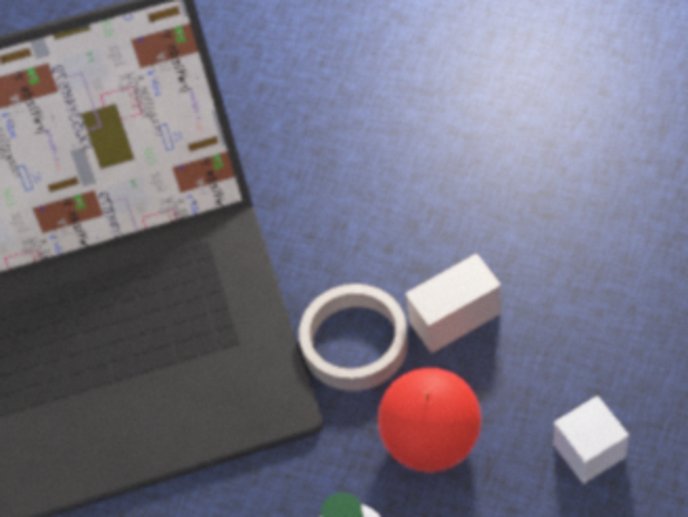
the laptop at [51, 266] depth	1.4 m
the point at [548, 405] camera depth	1.3 m
camera-to-block at [454, 302] distance	1.3 m
